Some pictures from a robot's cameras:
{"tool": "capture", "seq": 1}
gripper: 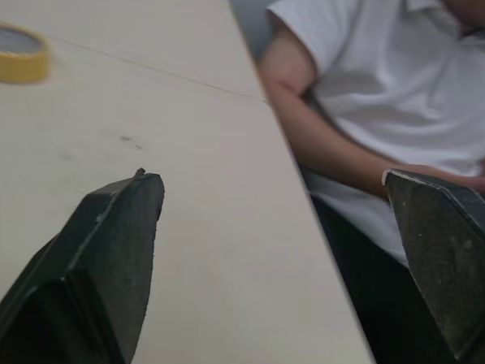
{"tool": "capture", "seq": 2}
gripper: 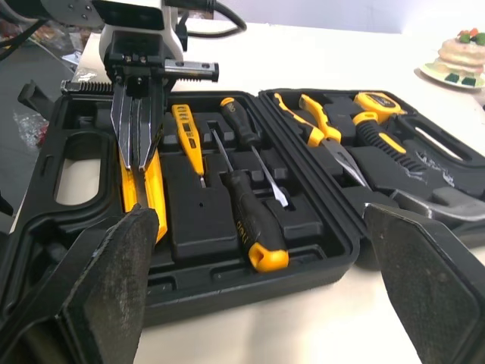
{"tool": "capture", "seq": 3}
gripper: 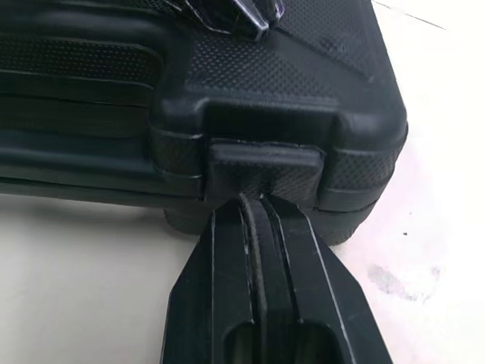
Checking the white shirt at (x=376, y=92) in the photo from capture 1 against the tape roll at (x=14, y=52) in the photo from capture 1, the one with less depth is the tape roll.
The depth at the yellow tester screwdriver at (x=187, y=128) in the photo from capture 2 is 274 millimeters.
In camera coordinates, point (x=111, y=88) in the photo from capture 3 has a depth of 114 millimeters.
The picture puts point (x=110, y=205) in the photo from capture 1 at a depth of 68 millimeters.
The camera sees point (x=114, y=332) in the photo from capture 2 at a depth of 65 millimeters.
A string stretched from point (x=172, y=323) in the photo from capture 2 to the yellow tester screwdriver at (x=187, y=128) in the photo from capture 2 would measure 171 millimeters.
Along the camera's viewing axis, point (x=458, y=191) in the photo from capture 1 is 71 millimeters out.
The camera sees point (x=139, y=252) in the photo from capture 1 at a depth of 79 millimeters.
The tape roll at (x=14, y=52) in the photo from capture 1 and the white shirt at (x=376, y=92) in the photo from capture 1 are 528 millimeters apart.
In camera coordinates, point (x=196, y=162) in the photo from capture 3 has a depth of 89 millimeters.
